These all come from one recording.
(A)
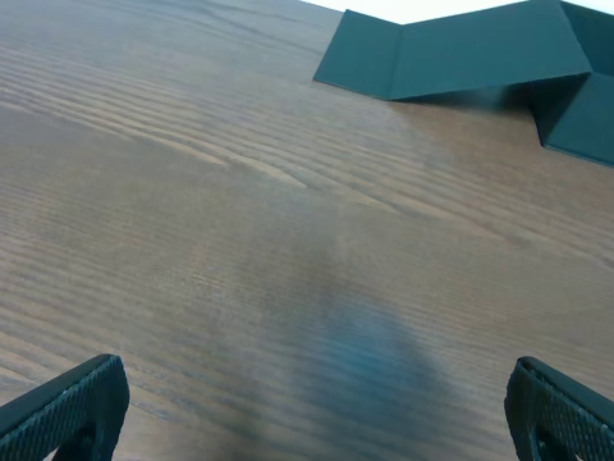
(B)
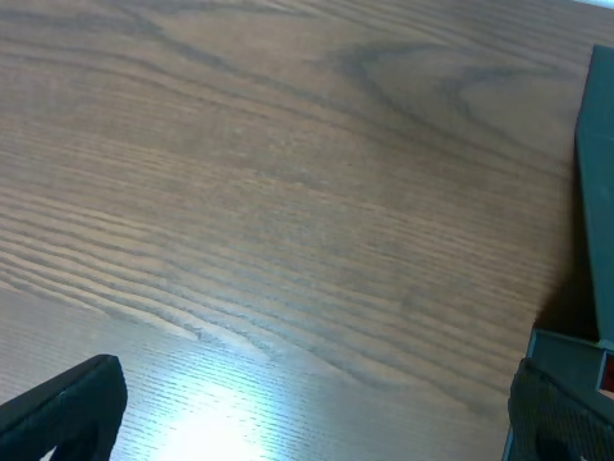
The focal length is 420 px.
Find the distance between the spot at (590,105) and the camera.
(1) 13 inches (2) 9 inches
1
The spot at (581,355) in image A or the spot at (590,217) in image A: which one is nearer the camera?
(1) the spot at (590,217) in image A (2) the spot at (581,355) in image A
2
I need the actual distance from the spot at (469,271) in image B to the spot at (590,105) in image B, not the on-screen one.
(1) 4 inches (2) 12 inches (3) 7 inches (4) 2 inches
3
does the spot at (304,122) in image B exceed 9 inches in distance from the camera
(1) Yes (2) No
1
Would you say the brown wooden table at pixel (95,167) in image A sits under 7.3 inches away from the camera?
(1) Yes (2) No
2
